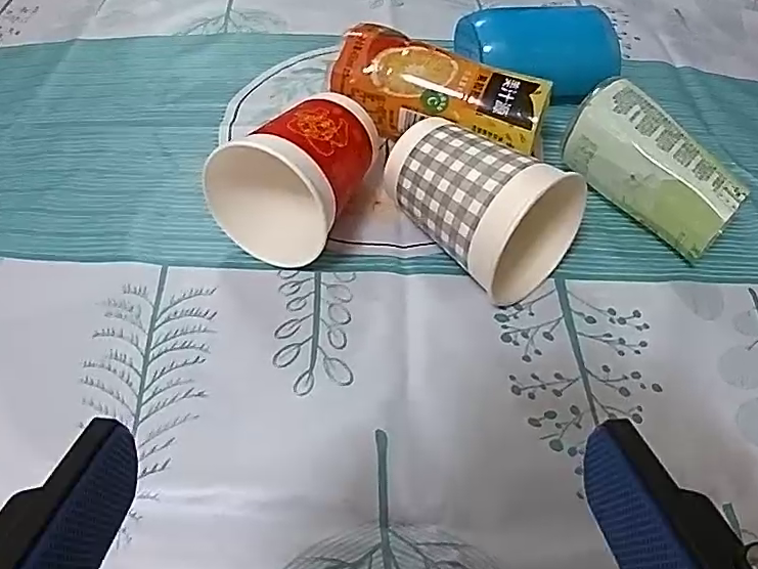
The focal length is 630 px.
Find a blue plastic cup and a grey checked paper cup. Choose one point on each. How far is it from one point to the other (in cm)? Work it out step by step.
Blue plastic cup: pixel (538, 46), depth ≈ 37.5 cm
Grey checked paper cup: pixel (487, 205), depth ≈ 27.3 cm
Gap across the image ≈ 12.7 cm
Depth gap = 37.5 - 27.3 = 10.2 cm
Straight-line distance = √(gap across the image² + depth gap²) = √(12.7² + 10.2²) = 16.3 cm
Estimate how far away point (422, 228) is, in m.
0.32
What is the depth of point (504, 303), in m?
0.31
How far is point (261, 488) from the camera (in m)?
0.25
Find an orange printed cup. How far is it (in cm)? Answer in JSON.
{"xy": [441, 87], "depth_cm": 33.4}
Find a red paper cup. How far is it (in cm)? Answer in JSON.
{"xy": [293, 184], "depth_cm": 29.0}
